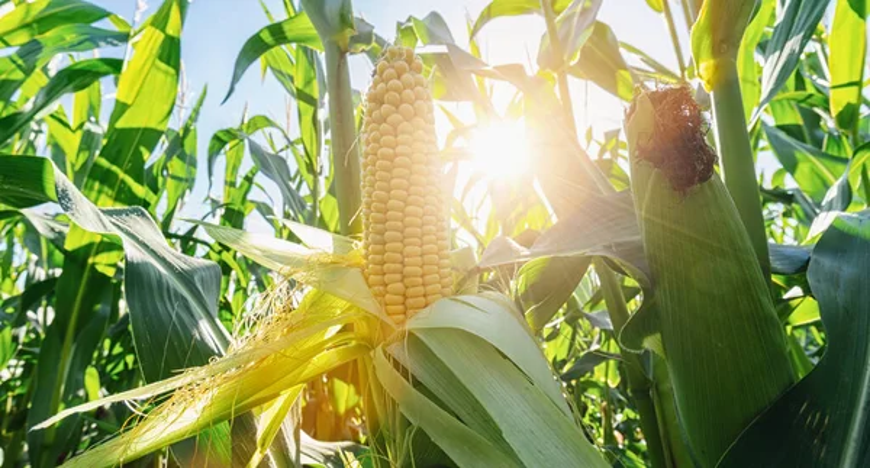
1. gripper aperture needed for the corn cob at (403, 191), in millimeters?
That'd be about 48 millimeters.
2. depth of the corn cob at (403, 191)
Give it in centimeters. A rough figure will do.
About 48 centimeters.
